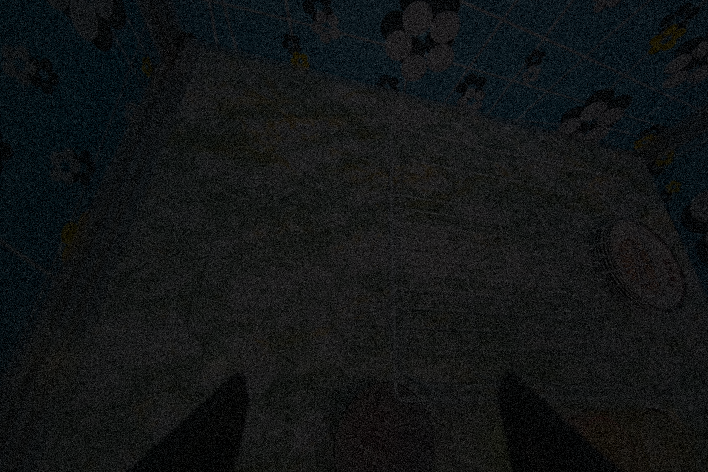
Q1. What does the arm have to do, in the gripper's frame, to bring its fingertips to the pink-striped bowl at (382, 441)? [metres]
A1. 0.02 m to the right, 0.29 m down and 0.14 m forward

